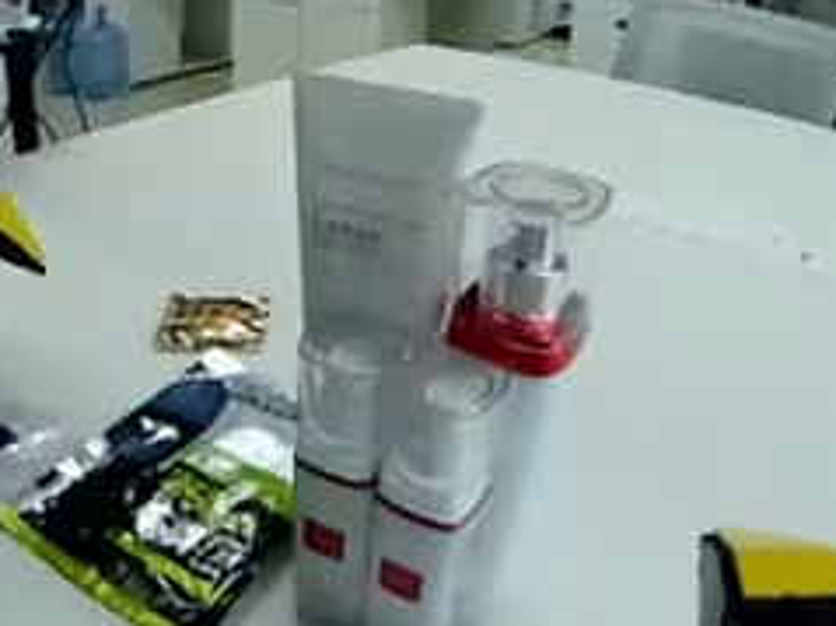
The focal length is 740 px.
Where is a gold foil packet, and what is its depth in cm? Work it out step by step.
Position in the image: (197, 323)
Opposite edges: (162, 323), (267, 323)
Span in pixels = 267 - 162 = 105 px
True span: about 6.4 cm
Distance from the camera = focal length * true span / span in pixels = 740 * 6.4 / 105 = 45.1 cm
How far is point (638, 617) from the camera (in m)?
0.234
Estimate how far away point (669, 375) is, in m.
0.381
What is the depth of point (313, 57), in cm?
306.9
